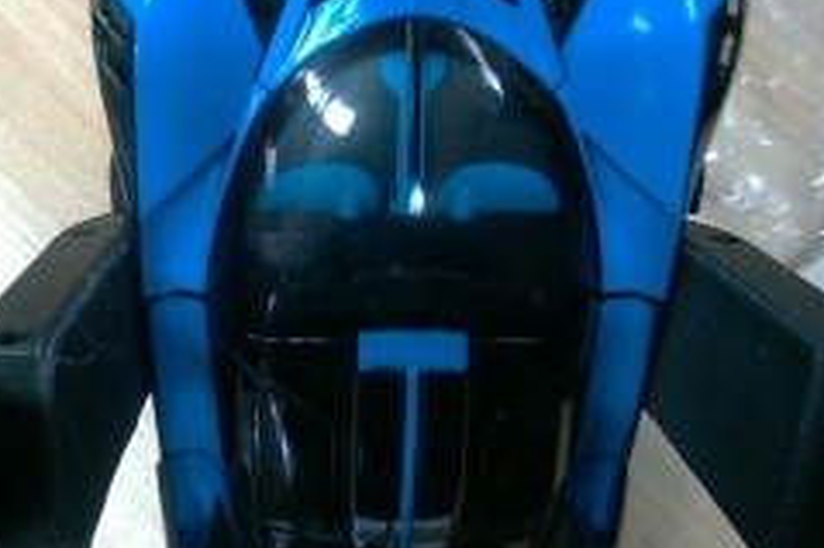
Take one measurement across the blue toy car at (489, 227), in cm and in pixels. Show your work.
Actual size ~ 5.5 cm
Edge pixels: (136, 227), (680, 227)
Apparent size = 680 - 136 = 544 px
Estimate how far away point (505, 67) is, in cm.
6.9
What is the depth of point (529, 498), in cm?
7.8
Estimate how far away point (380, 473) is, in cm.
7.5
